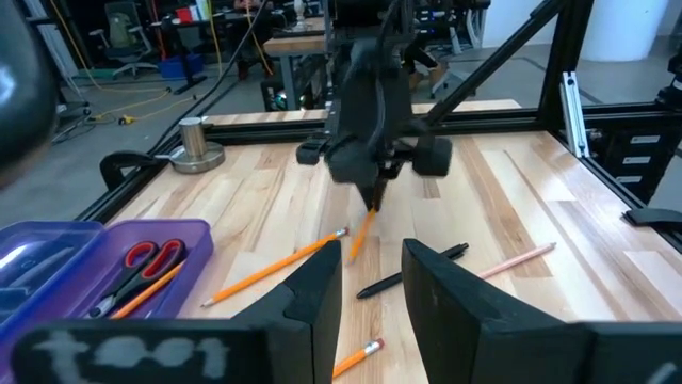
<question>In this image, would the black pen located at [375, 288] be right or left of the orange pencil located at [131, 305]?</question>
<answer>right</answer>
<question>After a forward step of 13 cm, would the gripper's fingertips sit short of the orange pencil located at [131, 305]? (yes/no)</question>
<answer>Yes</answer>
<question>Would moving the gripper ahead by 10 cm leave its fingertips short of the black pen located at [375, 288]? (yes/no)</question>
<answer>Yes</answer>
